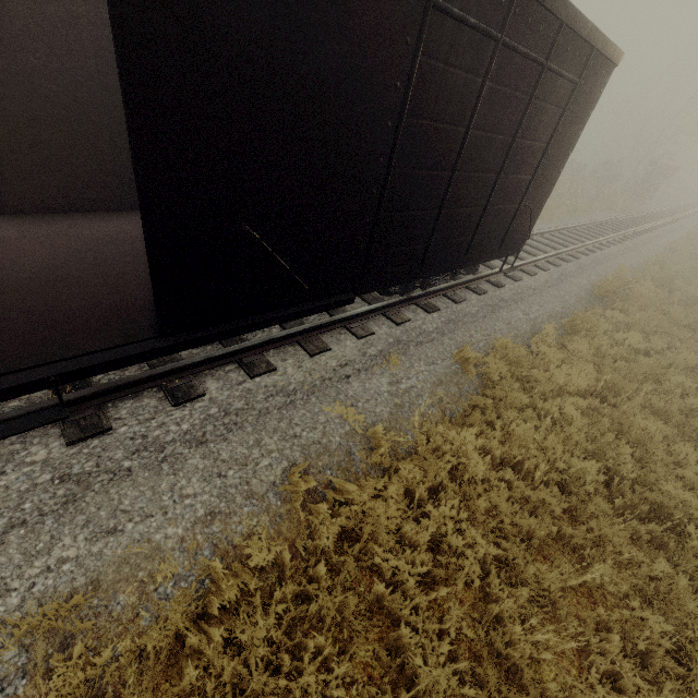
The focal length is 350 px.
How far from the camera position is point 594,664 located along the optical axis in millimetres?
3221

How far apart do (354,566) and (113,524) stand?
2.46 meters

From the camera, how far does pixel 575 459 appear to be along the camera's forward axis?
16.6 ft

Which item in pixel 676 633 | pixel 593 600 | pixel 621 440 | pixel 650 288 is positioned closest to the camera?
pixel 676 633

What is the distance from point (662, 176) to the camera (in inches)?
1152

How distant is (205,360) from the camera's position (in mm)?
4695

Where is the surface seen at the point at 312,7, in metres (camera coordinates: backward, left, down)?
(-2.56, 0.27, -2.51)

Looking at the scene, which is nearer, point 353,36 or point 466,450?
point 353,36

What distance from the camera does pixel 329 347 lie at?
5.70 metres

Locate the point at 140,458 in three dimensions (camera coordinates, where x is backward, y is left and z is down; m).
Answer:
(-3.74, 2.24, 1.17)

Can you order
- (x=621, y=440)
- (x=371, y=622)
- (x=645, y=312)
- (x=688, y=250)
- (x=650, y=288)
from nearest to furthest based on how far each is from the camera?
(x=371, y=622) → (x=621, y=440) → (x=645, y=312) → (x=650, y=288) → (x=688, y=250)

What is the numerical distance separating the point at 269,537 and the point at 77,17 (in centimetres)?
628

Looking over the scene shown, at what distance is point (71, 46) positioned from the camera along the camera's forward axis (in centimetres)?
415

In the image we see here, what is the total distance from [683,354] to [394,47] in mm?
9745

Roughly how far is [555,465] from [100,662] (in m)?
5.43

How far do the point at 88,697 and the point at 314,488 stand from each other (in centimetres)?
237

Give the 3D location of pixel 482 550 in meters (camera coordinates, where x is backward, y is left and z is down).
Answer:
(-3.83, -1.47, 2.21)

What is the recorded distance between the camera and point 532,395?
6684 mm

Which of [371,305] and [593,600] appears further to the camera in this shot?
[371,305]

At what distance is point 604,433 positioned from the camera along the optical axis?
605cm

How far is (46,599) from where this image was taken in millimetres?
2762

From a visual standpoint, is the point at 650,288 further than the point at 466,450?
Yes

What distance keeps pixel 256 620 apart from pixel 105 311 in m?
3.22
